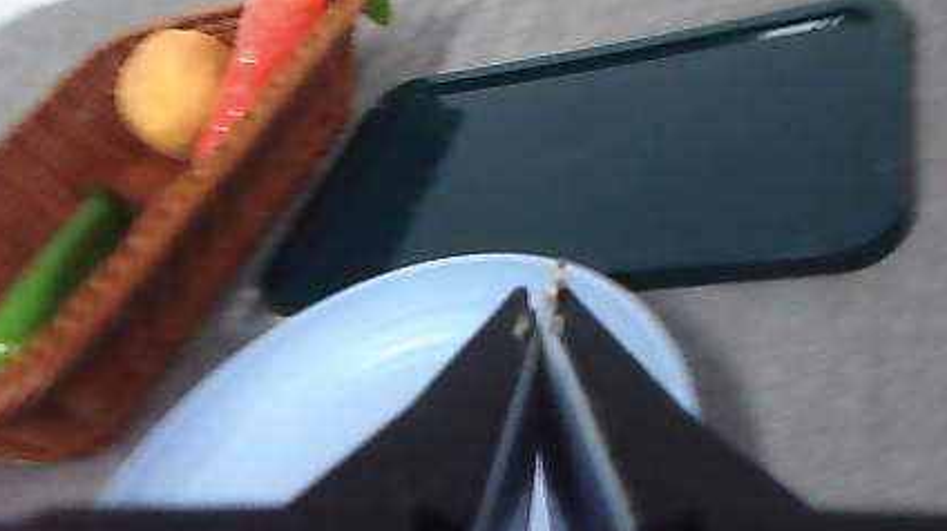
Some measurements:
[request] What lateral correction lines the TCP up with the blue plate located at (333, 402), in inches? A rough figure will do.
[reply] About 3 in to the left.
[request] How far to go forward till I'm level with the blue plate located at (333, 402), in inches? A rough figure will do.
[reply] 8 in or so.
